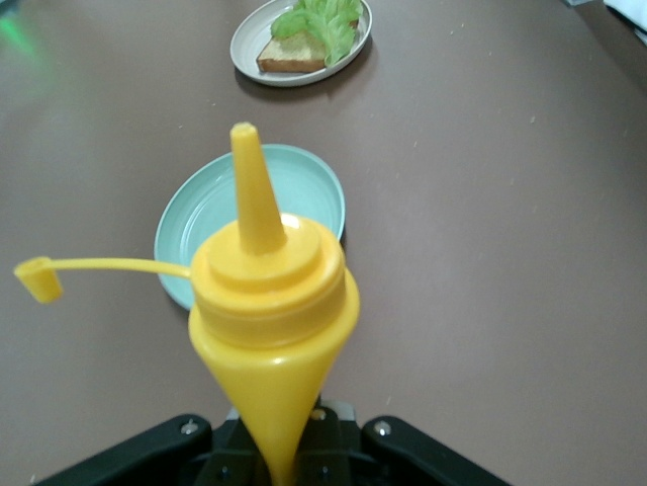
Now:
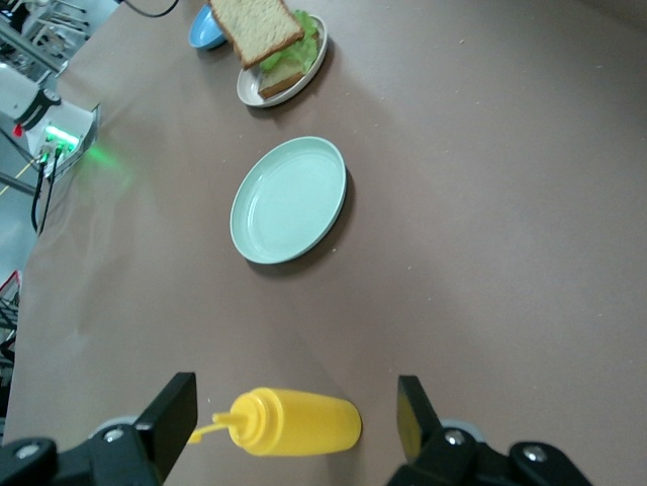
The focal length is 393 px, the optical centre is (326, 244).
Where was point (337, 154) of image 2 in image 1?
[337, 191]
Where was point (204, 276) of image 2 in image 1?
[94, 277]
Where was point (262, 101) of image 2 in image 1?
[257, 73]
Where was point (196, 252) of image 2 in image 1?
[96, 235]
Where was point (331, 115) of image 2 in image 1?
[341, 134]
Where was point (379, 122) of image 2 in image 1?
[402, 173]
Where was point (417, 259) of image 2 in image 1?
[401, 393]
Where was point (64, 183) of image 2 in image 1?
out of view
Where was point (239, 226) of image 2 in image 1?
[168, 230]
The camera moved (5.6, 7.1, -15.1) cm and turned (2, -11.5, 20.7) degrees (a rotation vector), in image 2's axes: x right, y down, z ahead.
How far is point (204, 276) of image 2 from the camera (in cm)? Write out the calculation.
Match in image 1: (94, 277)
Lens distortion: small
Without the rotation = (94, 277) rotated by (-2, 11.5, -20.7) degrees = (214, 348)
Disparity in y = 348 − 276 = 72 px
Pixels from centre = 348 − 244 = 104 px
Depth = (focal length × move down − pixels from centre × move ahead) / disparity = (393 × 7.1 − 104 × (-15.1)) / 72 = (2790.3 − (-1570.4)) / 72 = 4360.7 / 72 = 60.6 cm
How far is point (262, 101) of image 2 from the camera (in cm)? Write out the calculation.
Match in image 1: (257, 73)
Lens distortion: small
Without the rotation = (257, 73) rotated by (-2, 11.5, -20.7) degrees = (284, 113)
Disparity in x = 284 − 262 = 22 px
Pixels from centre = 284 − 326 = -42 px
Depth = (focal length × move right − pixels from centre × move ahead) / disparity = (393 × 5.6 − (-42) × (-15.1)) / 22 = (2200.8 − 634.2) / 22 = 1566.6 / 22 = 71.2 cm
